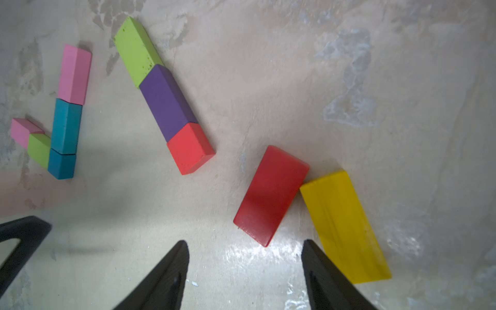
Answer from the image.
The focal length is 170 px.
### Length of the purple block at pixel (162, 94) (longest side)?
60 mm

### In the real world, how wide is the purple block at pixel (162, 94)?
32 mm

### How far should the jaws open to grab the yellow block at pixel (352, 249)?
29 mm

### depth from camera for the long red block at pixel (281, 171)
117 mm

